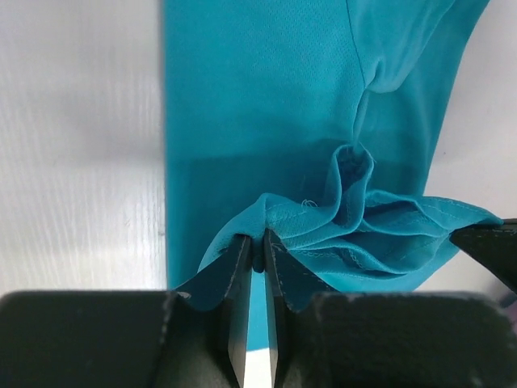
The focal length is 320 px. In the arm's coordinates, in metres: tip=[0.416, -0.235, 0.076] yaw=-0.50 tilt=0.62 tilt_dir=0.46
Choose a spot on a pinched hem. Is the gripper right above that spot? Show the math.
Pinched hem: pixel (283, 226)
Going straight down, the gripper lands at: (255, 235)
Error right in the picture: about 0.015 m
Error up in the picture: about 0.002 m
Picture right, in the arm's axes = (cos(yaw), sin(yaw)) = (cos(-0.50), sin(-0.50)) = (0.878, -0.479)
Picture up, in the arm's axes = (-sin(yaw), cos(yaw)) = (0.479, 0.878)
Move = error right * picture right + error up * picture up = 0.015 * (0.878, -0.479) + 0.002 * (0.479, 0.878) = (0.014, -0.005) m
New position = tip + move = (0.416, -0.235) + (0.014, -0.005) = (0.430, -0.240) m
Length of the move = sqrt(0.014^2 + (-0.005)^2) = 0.015 m
Lined up (within 0.02 m)? 0.015 < 0.02, so yes
